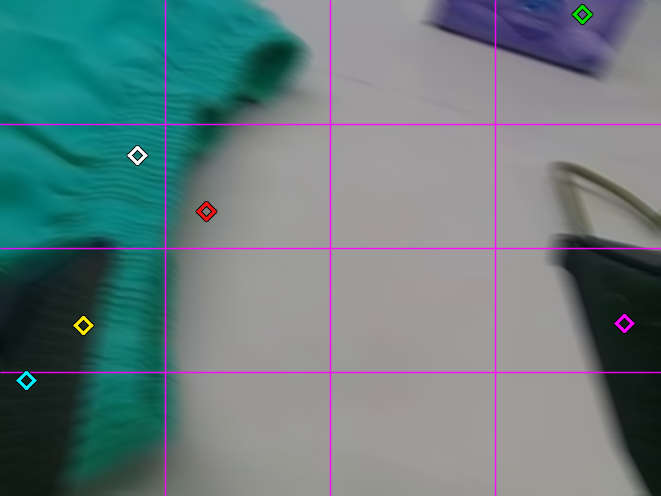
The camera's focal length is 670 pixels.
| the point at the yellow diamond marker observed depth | 3.4 inches |
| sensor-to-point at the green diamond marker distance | 18.3 inches |
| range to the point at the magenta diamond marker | 3.5 inches |
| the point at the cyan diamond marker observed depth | 2.7 inches |
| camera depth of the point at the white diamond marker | 8.1 inches |
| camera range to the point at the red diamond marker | 9.0 inches |
